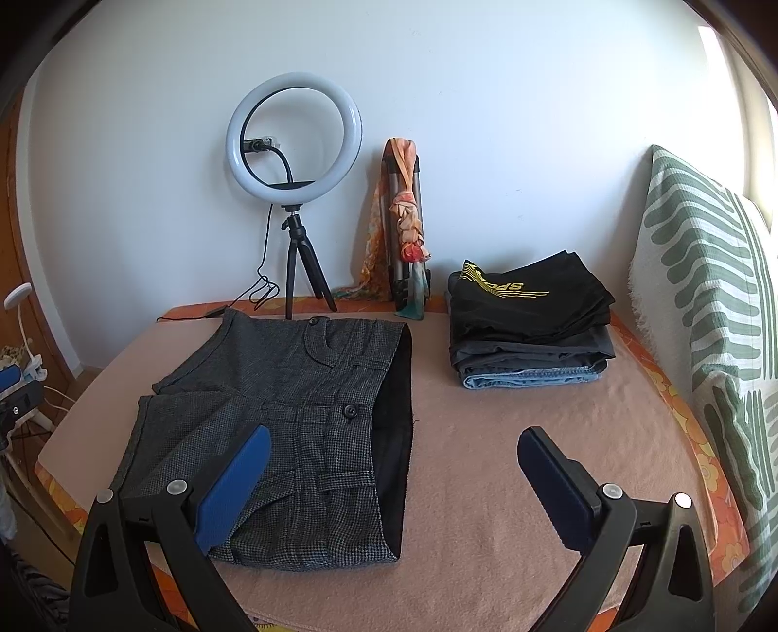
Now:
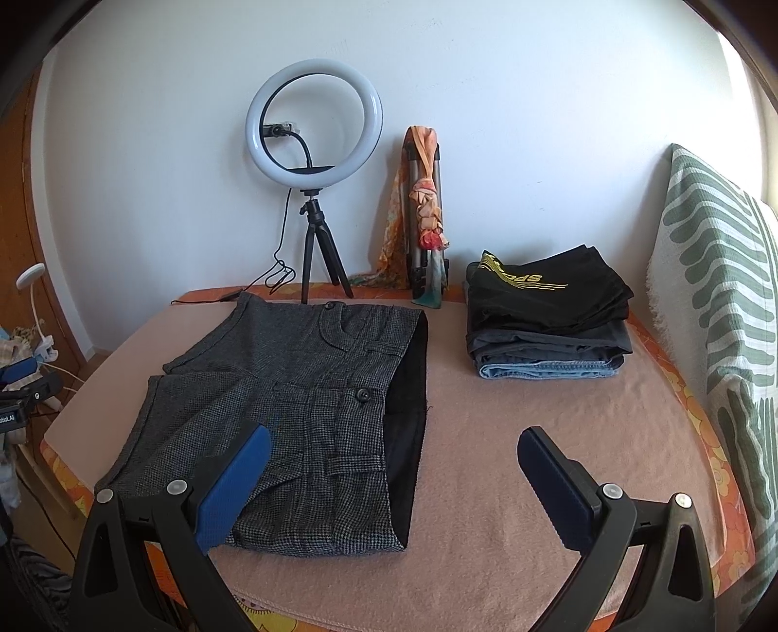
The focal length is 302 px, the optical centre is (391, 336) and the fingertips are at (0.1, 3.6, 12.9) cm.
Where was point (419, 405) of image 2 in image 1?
[404, 419]
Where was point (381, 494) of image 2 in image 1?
[372, 508]
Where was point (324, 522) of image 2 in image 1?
[319, 537]
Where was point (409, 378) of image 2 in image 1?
[394, 393]
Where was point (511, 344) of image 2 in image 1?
[493, 355]
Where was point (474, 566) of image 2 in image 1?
[466, 573]
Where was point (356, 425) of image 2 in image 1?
[344, 442]
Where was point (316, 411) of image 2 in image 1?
[305, 429]
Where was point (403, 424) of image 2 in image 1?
[389, 439]
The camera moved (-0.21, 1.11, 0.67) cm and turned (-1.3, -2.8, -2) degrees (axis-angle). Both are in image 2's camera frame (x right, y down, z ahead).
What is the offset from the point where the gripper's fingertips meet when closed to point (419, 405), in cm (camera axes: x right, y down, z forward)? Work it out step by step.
Match in image 1: (404, 419)
Lens distortion: small
Corrected for the turn = (404, 419) rotated by (1.3, 2.8, 2) degrees = (416, 413)
Disparity in y = 413 - 405 = 8 px, too small to triangulate
Depth by eye ≈ 33.1 cm
Right of the camera = (x - centre x) * depth / focal length = (419 - 391) * 33.1 / 302 = 3.1 cm
Down from the camera = (y - centre y) * depth / focal length = (405 - 336) * 33.1 / 302 = 7.6 cm
Offset = (right, down, depth) - fingertips = (3.1, 7.6, 33.1) - (0.1, 3.6, 12.9) = (3.0, 4.0, 20.2) cm
Would the fingertips close on that exact spot? no
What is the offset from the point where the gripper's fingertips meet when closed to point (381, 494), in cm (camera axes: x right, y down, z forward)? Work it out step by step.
Match in image 1: (372, 508)
Lens distortion: too large to triangulate
Depth by eye ≈ 22.8 cm
Right of the camera ≈ -0.8 cm
Down from the camera ≈ 13.2 cm
Offset = (right, down, depth) - fingertips = (-0.8, 13.2, 22.8) - (0.1, 3.6, 12.9) = (-0.9, 9.6, 9.9) cm
Would the fingertips close on that exact spot? no
